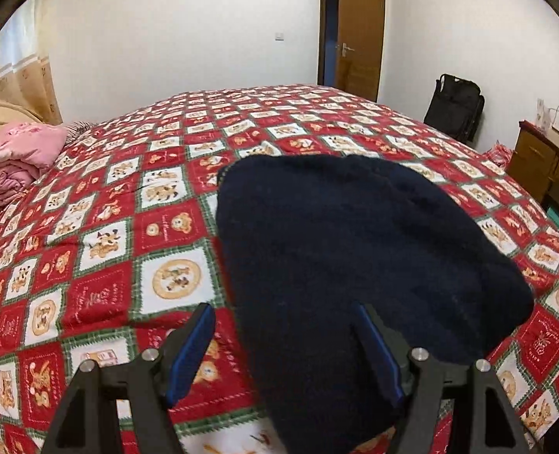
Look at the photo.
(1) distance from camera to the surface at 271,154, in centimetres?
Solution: Around 43.8 centimetres
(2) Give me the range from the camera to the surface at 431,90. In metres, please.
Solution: Around 1.785 metres
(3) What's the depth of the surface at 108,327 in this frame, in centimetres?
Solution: Around 16.3 centimetres
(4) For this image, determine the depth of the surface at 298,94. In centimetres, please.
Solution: Around 96.8 centimetres
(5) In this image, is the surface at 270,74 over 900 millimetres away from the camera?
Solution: Yes
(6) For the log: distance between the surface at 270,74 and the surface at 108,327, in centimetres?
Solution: Around 240.7 centimetres
